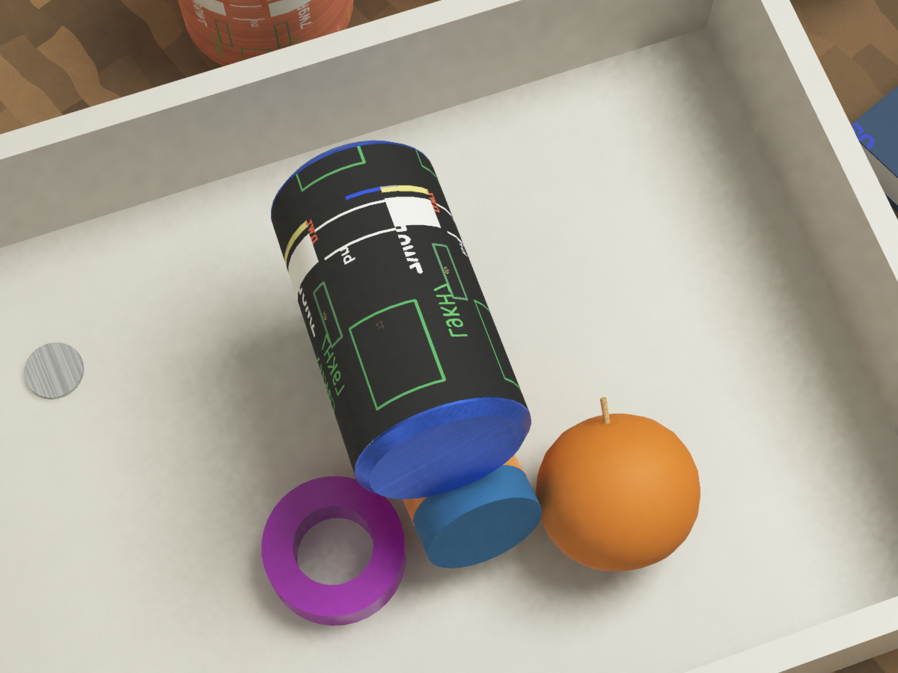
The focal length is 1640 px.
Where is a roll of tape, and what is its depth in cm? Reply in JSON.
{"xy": [313, 511], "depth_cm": 65.5}
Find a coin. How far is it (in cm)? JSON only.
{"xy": [54, 370], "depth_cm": 69.5}
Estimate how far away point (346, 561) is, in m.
0.667
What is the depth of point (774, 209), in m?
0.721
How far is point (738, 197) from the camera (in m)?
0.724
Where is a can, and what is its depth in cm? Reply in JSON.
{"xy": [397, 321], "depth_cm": 57.1}
